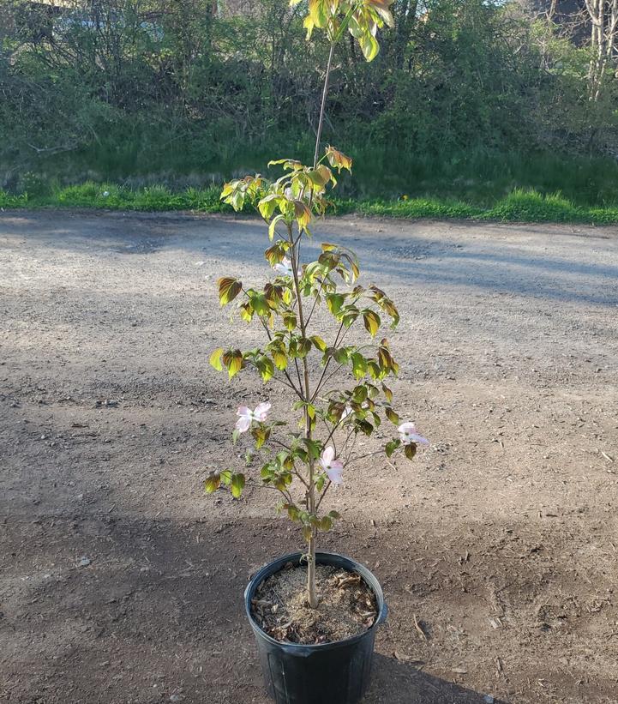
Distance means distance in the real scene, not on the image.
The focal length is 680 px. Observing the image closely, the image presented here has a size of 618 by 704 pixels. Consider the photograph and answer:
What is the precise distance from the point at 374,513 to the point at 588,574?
3.54 ft

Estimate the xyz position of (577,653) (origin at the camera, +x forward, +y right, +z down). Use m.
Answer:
(2.84, 1.12, 1.26)

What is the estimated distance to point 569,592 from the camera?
3152mm

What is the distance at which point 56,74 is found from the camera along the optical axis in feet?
38.8

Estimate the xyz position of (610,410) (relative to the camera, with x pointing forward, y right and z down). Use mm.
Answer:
(4656, 2069, 400)

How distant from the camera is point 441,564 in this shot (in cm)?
329

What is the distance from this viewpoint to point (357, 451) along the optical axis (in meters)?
4.20

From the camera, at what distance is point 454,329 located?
19.4 feet

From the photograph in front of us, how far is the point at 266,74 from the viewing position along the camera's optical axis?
11805 millimetres

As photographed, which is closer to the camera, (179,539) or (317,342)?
(317,342)

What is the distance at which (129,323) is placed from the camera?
6.06 meters

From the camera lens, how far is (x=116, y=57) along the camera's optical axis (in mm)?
11945

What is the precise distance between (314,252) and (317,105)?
4.88 metres

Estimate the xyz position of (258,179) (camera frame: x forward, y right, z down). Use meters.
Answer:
(2.15, -0.16, -0.55)

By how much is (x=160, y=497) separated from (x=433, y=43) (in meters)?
10.4

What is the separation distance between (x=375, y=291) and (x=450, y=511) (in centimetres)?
180

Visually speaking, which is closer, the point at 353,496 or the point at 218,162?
the point at 353,496

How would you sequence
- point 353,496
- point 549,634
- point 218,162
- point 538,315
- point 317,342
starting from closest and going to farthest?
1. point 317,342
2. point 549,634
3. point 353,496
4. point 538,315
5. point 218,162

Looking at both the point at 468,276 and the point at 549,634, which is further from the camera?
the point at 468,276

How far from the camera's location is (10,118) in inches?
460

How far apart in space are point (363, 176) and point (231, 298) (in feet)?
30.2

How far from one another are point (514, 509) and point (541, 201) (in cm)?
742

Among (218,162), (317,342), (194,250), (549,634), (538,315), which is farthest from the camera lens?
(218,162)
